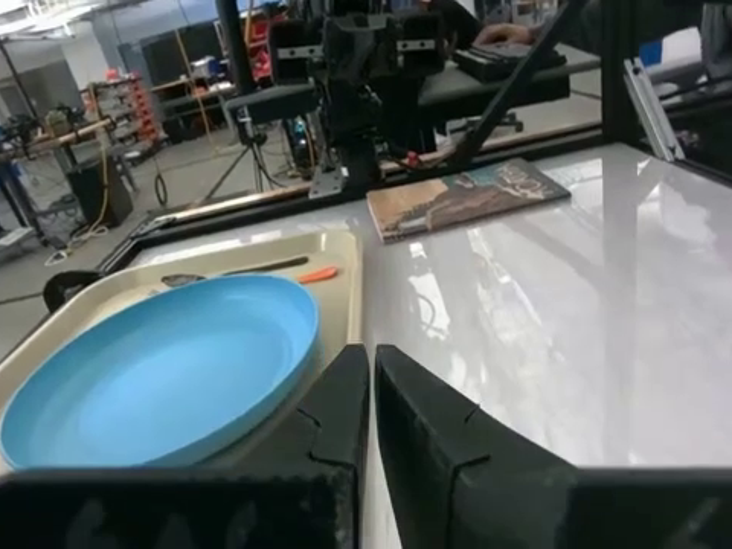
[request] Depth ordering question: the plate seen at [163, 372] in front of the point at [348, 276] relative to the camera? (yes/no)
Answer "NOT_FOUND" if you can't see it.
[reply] Yes
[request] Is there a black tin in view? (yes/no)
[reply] No
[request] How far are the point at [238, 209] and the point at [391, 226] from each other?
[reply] About 11.9 in
